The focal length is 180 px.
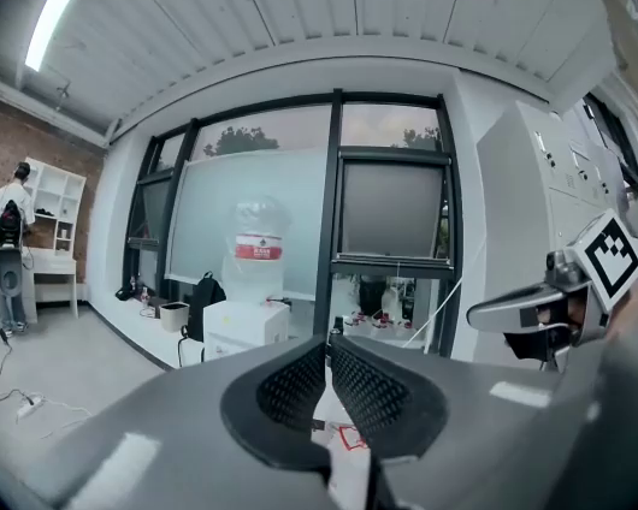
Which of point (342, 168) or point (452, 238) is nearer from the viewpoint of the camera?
point (452, 238)

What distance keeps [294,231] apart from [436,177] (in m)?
1.190

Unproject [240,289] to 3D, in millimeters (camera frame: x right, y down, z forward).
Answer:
(-326, 143, 717)

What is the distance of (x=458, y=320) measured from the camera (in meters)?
0.996

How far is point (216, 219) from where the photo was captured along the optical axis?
152.3 cm

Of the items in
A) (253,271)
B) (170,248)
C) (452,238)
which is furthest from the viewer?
(170,248)

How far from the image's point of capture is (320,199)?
1.332 m

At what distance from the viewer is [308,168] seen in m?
1.362

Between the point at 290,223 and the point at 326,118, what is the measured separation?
120.3 cm

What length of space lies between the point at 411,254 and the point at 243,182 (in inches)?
59.97

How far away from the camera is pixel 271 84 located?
1.246m

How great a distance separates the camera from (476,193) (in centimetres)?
84.6

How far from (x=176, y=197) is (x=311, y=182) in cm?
148.1

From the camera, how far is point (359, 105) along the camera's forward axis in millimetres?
1307

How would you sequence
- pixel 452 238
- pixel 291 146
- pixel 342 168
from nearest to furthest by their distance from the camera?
pixel 452 238, pixel 342 168, pixel 291 146

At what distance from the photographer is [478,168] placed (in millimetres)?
788

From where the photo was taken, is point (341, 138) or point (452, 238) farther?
point (341, 138)

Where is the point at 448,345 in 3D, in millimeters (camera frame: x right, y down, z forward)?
(895, 653, 1019)

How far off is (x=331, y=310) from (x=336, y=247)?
0.517 meters

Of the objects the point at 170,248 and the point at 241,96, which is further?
the point at 170,248

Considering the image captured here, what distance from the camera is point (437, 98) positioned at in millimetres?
1091

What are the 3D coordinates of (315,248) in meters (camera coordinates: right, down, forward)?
(-0.023, -0.049, 1.329)

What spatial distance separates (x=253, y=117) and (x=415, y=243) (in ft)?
6.431
